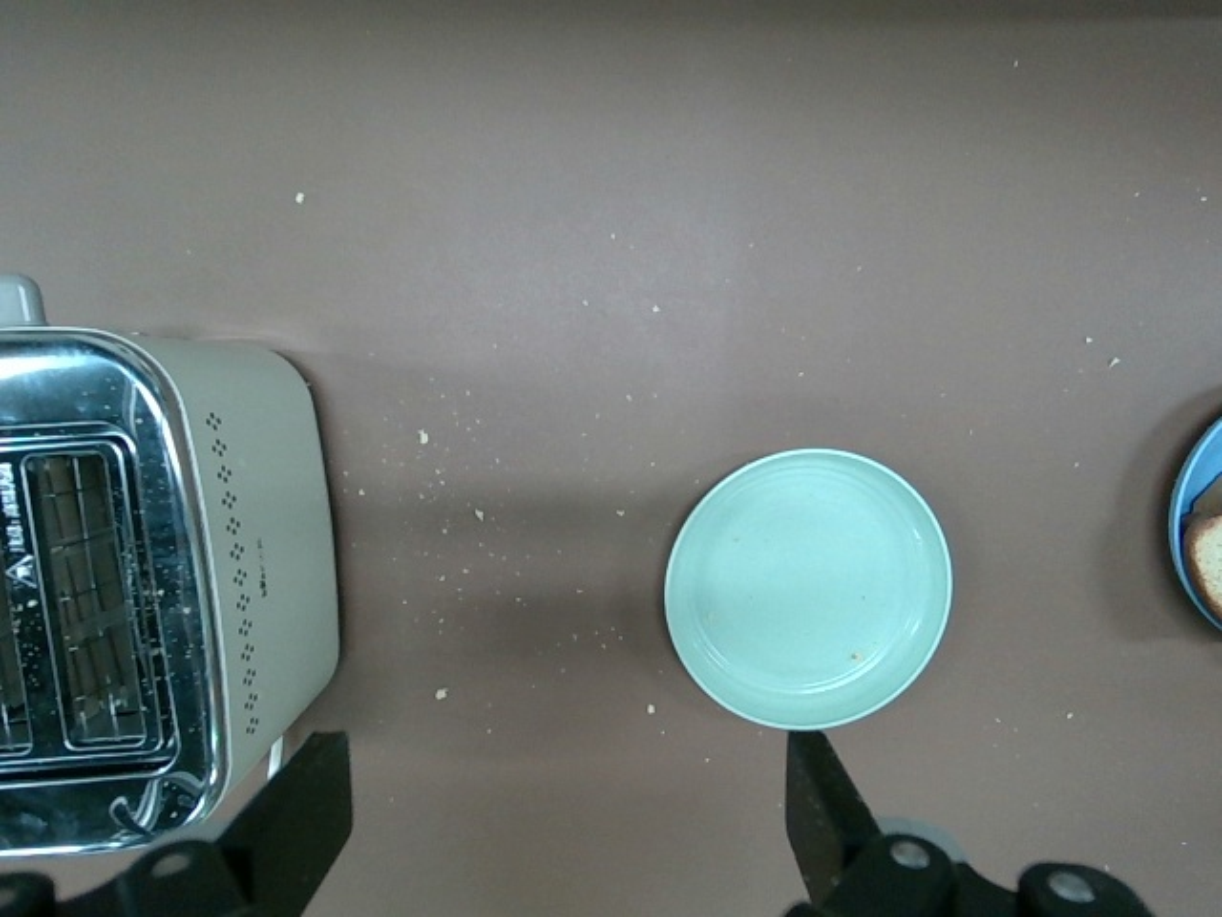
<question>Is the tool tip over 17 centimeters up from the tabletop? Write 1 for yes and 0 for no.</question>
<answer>1</answer>
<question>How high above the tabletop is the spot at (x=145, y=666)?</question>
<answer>It's 18.2 centimeters up.</answer>
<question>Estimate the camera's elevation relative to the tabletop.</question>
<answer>The camera is at 51.1 centimeters.</answer>
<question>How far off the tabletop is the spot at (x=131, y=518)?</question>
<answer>Its height is 18.3 centimeters.</answer>
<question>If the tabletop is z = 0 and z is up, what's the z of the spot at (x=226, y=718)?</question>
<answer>Its height is 17.0 centimeters.</answer>
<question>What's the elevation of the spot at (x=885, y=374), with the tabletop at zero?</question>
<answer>Its height is 0.0 centimeters.</answer>
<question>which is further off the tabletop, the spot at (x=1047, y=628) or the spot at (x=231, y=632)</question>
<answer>The spot at (x=231, y=632) is higher.</answer>
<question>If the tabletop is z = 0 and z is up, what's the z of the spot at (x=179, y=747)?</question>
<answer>It's 18.1 centimeters up.</answer>
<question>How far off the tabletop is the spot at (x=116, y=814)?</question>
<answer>Its height is 18.3 centimeters.</answer>
